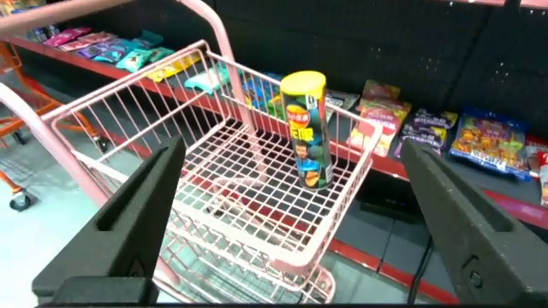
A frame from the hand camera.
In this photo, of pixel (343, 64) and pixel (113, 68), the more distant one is pixel (113, 68).
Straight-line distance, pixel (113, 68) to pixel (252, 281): 1023 mm.
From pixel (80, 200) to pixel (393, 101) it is 1499 mm.
